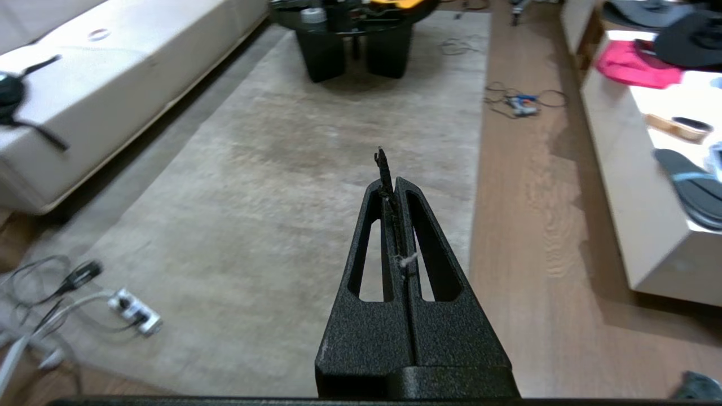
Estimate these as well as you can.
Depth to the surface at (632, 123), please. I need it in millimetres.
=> Close to 1209 mm.
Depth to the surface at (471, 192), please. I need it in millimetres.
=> Close to 1513 mm.
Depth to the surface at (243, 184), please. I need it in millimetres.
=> Close to 1598 mm.
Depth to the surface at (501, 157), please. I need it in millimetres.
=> Close to 1652 mm.
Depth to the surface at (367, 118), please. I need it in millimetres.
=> Close to 1885 mm.
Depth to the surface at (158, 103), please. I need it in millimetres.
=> Close to 1759 mm.
